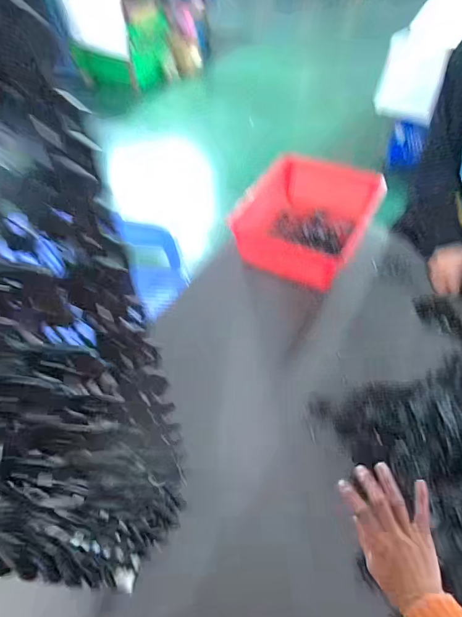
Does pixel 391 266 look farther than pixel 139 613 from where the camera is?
Yes

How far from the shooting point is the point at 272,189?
4.087ft

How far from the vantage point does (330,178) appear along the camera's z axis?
1.186m

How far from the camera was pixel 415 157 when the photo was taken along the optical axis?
967 mm

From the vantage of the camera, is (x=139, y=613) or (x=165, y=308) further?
(x=165, y=308)

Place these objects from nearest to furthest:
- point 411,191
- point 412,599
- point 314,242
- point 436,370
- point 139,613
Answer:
point 412,599 → point 139,613 → point 436,370 → point 411,191 → point 314,242

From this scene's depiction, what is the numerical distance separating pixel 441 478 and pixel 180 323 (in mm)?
671

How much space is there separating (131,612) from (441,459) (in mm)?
558

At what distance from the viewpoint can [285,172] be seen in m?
1.223

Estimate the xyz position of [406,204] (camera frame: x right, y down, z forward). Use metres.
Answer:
(0.463, -0.273, 1.018)

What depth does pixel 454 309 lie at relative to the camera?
916 millimetres

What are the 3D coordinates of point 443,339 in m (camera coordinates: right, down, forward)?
(0.485, 0.070, 0.881)

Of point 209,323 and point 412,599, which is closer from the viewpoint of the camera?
point 412,599

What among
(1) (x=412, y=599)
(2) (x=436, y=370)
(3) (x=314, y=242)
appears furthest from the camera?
(3) (x=314, y=242)

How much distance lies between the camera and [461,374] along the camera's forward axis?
0.815 meters

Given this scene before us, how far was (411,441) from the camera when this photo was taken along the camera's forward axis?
699 millimetres

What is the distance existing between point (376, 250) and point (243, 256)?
372 millimetres

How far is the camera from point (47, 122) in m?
0.175

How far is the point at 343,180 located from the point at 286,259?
34.2 centimetres

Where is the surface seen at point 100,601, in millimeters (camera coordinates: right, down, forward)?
(-190, 425, 560)

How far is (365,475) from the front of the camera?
0.498 meters

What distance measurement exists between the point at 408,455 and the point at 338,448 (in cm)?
12.1

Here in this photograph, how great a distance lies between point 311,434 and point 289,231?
594 millimetres
